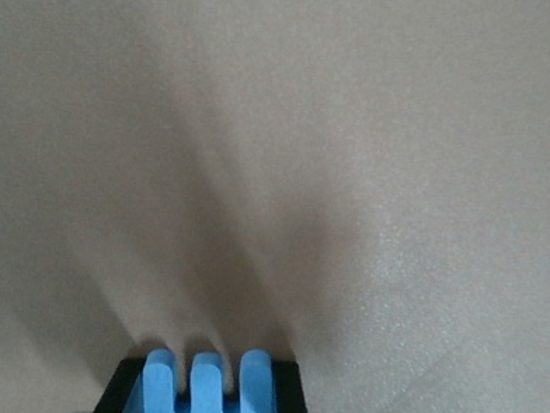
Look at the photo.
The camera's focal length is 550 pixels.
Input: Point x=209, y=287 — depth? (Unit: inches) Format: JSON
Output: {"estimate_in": 5.8}
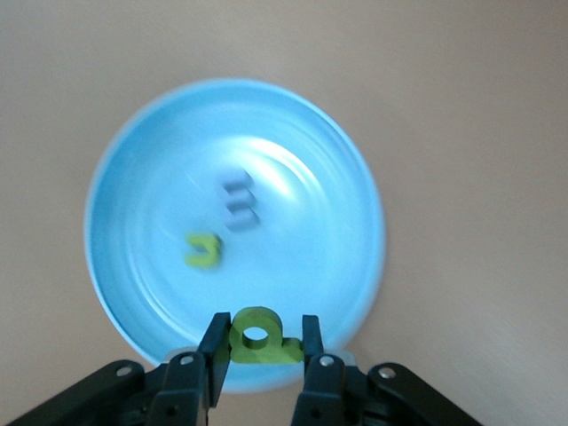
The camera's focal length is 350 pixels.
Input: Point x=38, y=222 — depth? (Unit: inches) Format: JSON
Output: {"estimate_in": 10.7}
